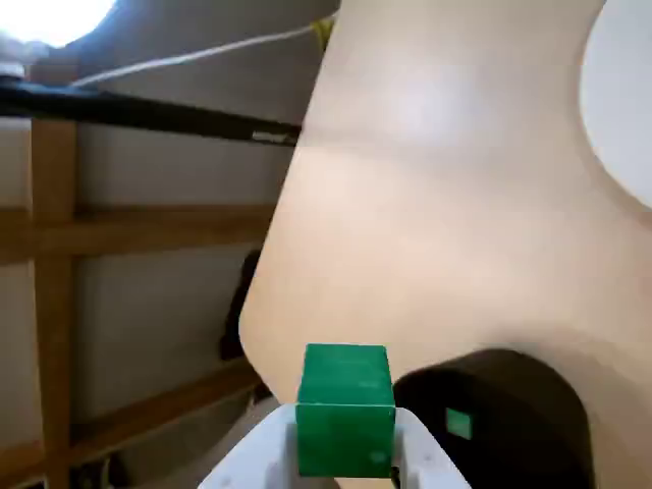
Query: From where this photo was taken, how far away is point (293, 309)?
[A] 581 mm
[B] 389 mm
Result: B
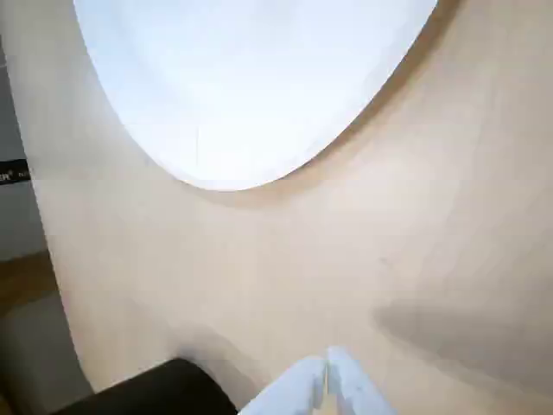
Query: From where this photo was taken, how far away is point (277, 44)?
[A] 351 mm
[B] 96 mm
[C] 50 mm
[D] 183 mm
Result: B
